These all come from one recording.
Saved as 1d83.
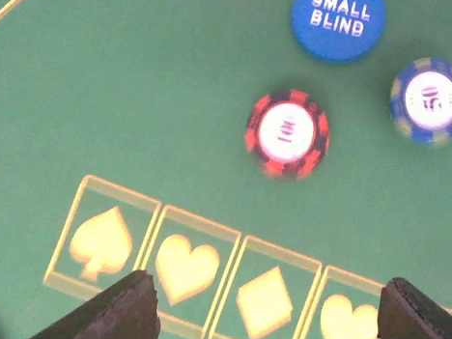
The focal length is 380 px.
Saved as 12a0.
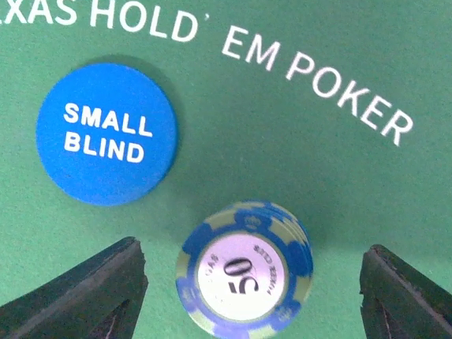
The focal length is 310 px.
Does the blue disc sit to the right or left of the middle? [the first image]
right
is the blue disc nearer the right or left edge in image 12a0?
left
